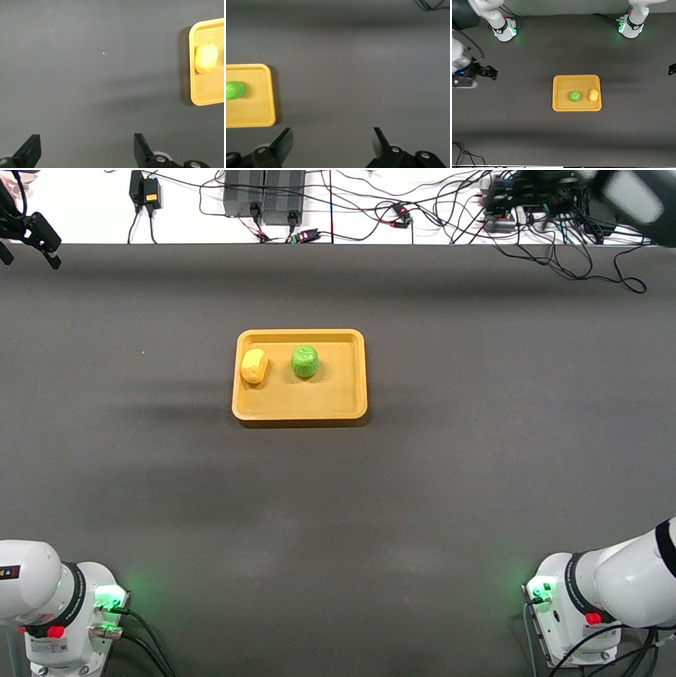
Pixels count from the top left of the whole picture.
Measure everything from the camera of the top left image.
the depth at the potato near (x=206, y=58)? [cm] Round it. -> ~46 centimeters
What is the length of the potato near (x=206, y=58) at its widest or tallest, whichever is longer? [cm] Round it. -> ~9 centimeters
